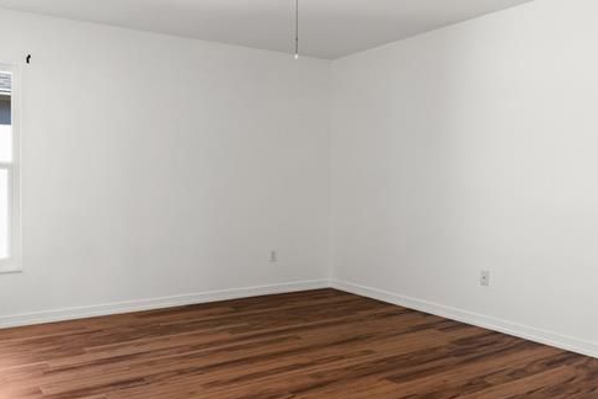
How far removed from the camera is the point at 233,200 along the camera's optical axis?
6101 mm

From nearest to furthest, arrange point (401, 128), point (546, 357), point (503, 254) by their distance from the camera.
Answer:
point (546, 357) → point (503, 254) → point (401, 128)

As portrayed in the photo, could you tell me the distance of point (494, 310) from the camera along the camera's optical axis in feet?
15.9

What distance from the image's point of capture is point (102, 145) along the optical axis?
5.35 m

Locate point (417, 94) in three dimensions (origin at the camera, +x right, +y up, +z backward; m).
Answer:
(1.06, 0.91, -5.67)

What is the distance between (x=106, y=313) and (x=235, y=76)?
2.53m

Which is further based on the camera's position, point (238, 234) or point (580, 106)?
point (238, 234)

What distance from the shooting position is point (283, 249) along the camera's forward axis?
6.45m

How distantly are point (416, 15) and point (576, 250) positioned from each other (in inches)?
85.7

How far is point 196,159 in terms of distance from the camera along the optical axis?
5.87 metres

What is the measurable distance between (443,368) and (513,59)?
2438mm

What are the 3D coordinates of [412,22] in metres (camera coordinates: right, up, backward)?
(0.93, 1.41, -5.26)

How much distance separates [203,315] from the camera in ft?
17.4

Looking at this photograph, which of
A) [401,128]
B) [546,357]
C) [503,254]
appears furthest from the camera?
[401,128]

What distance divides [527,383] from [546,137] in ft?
6.22

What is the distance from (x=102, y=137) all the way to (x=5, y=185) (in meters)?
0.87

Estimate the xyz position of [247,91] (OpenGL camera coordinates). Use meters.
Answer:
(-0.49, 1.02, -6.21)

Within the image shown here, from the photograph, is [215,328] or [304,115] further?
[304,115]

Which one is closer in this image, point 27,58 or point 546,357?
point 546,357

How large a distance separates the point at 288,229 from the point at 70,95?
2452mm

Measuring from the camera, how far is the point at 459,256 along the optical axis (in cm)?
520

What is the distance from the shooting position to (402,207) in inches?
229

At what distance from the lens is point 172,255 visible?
5724 millimetres
